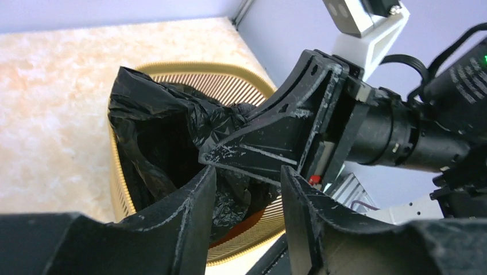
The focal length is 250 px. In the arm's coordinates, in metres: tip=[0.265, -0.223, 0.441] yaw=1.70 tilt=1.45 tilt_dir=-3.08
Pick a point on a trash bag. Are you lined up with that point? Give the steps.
Trash bag: at (167, 120)
Spot straight below the gripper: (139, 252)
Gap right in the image ≈ -0.043 m (measured parallel to the ground, though from here the point appears right of the landing spot)
Gap up in the image ≈ 0.058 m
Image right, in the arm's axes = (cos(yaw), sin(yaw)) = (cos(1.70), sin(1.70)) = (-0.129, 0.992)
Image up, in the arm's axes = (-sin(yaw), cos(yaw)) = (-0.992, -0.129)
Move = gap right × image right + gap up × image up = -0.043 × (-0.129, 0.992) + 0.058 × (-0.992, -0.129) = (-0.052, -0.050) m
New position = tip + move = (0.265, -0.223) + (-0.052, -0.050) = (0.213, -0.273) m
Distance to move = √((-0.052)² + (-0.050)²) = 0.072 m
Lined up (within 0.02 m)? 0.072 ≥ 0.02, so no
